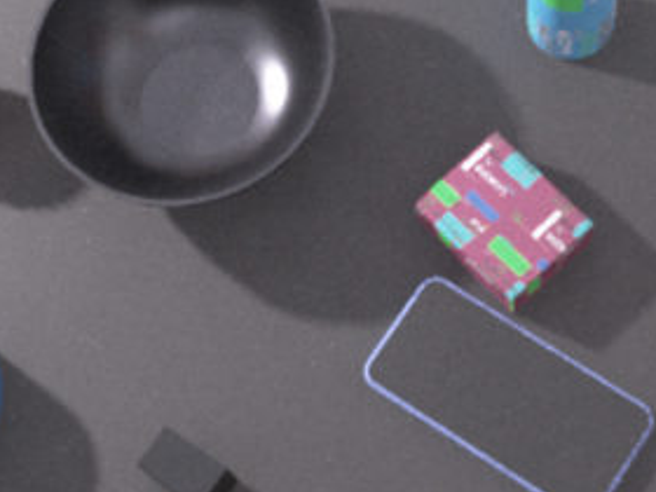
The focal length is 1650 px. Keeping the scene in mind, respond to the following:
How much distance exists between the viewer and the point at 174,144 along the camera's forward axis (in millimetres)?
1030

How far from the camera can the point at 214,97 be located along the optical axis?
1.037 metres

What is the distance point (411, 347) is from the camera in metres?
0.965

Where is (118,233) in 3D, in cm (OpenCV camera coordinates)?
(-12.8, -0.8, 102.0)

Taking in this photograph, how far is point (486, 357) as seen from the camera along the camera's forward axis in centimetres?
95.8

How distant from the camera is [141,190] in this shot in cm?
99.4

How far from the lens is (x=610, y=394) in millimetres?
942

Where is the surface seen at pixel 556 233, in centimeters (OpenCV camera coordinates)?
(13.3, -0.7, 95.5)

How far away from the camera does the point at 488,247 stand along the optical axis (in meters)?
0.957

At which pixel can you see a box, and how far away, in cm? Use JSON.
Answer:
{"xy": [504, 221], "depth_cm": 96.1}

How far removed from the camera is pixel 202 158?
1024mm
